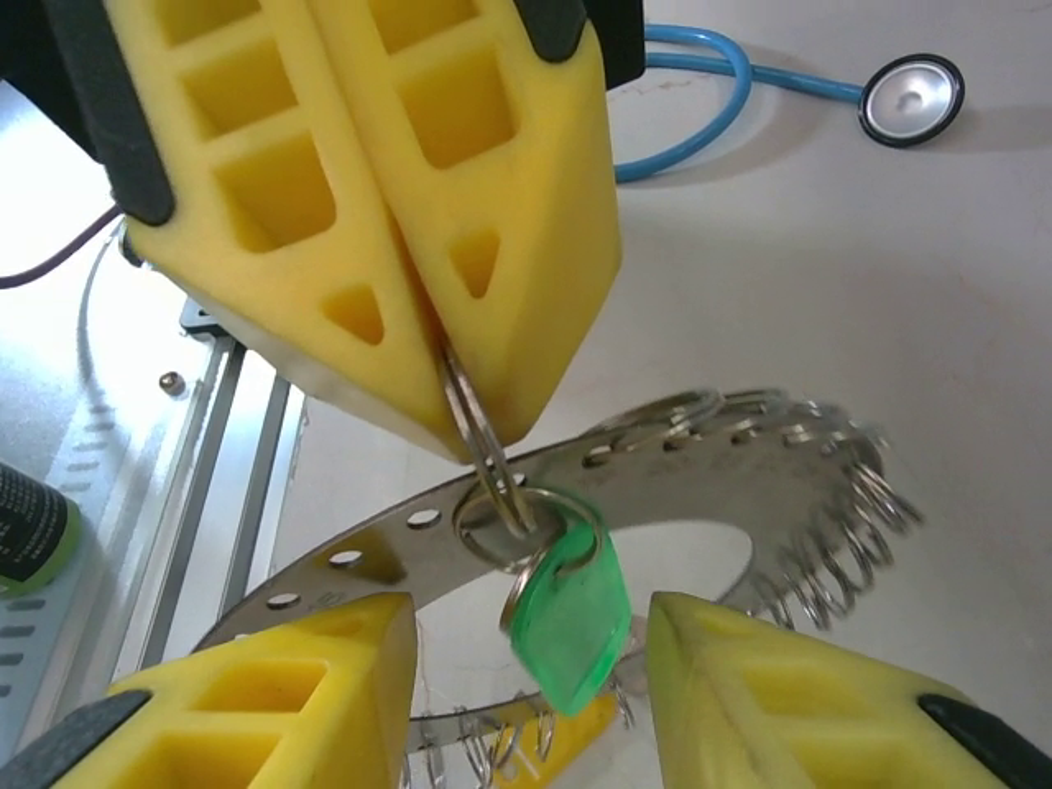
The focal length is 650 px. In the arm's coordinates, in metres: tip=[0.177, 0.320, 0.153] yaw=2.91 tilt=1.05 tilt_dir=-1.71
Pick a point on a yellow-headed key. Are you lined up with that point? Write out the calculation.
Yellow-headed key: at (567, 750)
Spot straight below the gripper: (592, 727)
Gap right in the image ~ -0.009 m
Gap up in the image ~ -0.006 m
Image right, in the arm's axes = (cos(yaw), sin(yaw)) = (cos(2.91), sin(2.91)) = (-0.973, 0.230)
Image up, in the arm's axes = (-sin(yaw), cos(yaw)) = (-0.230, -0.973)
Move = gap right * image right + gap up * image up = -0.009 * (-0.973, 0.230) + (-0.006) * (-0.230, -0.973) = (0.010, 0.004) m
Goal = tip + move = (0.177, 0.320) + (0.010, 0.004) = (0.187, 0.324) m
Distance to move = sqrt(0.010**2 + 0.004**2) = 0.011 m
Lined up (within 0.02 m)? 0.011 < 0.02, so yes
